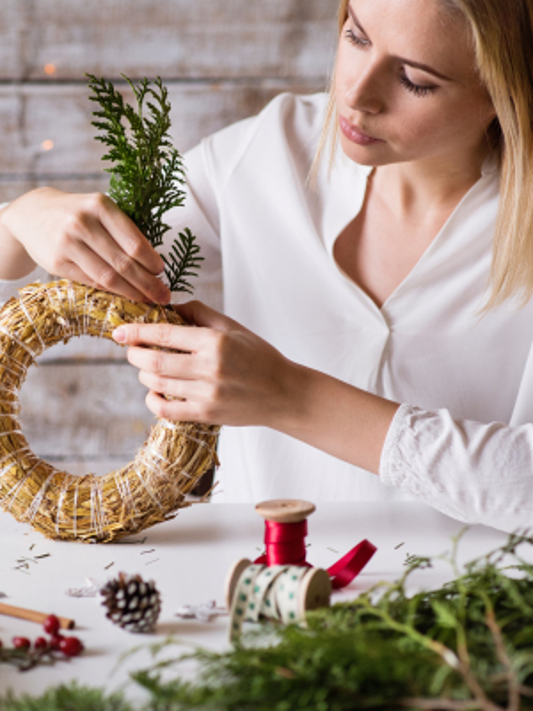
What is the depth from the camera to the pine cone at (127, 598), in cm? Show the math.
Edges: (101, 602), (161, 602)
True size across the line of sight ~ 5.7 cm
Apparent size = 161 - 101 = 60 px
Focal length ~ 880 px
Depth = focal length * true size / apparent size = 880 * 5.7 / 60 = 83.6 cm
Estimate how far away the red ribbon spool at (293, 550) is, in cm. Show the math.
Edges: (255, 509), (376, 548)
True size across the line of sight ~ 13.5 cm
Apparent size = sqrt((376 - 255)**2 + (548 - 509)**2) = 127 px
Depth = focal length * true size / apparent size = 880 * 13.5 / 127 = 93.5 cm
